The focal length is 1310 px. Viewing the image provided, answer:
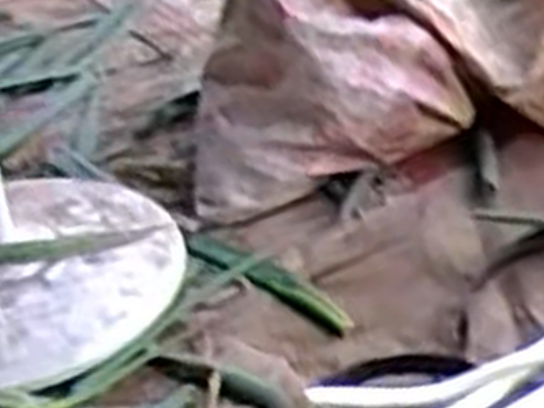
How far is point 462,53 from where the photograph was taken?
4.333ft

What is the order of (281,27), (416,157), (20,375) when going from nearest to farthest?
(20,375), (281,27), (416,157)

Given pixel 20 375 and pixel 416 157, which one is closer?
pixel 20 375

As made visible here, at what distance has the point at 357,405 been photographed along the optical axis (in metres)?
1.080

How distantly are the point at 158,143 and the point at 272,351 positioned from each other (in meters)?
0.296

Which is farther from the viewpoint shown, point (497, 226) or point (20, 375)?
point (497, 226)

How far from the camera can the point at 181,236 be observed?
128.1 cm

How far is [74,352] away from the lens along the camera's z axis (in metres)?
1.131

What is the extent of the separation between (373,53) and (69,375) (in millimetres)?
420

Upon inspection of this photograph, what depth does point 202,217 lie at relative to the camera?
4.267 ft

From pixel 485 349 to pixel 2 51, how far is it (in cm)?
60.4

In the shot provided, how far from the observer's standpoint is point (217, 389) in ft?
3.746

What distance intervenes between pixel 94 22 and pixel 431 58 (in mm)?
392

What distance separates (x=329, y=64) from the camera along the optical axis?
1234 millimetres

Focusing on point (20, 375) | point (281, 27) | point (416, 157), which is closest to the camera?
point (20, 375)

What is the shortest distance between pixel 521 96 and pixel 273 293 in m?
0.351

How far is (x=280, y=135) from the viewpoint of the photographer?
4.215ft

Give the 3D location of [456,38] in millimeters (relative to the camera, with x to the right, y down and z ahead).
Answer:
(188, -169, 1323)

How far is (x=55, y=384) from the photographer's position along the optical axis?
1.115 meters

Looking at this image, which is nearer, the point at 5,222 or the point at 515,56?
the point at 5,222

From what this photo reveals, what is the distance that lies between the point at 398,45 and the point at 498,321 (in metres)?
0.288

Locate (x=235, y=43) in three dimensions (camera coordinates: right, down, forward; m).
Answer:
(-0.035, -0.158, 1.285)

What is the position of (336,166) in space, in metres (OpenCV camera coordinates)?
(0.065, -0.038, 1.328)
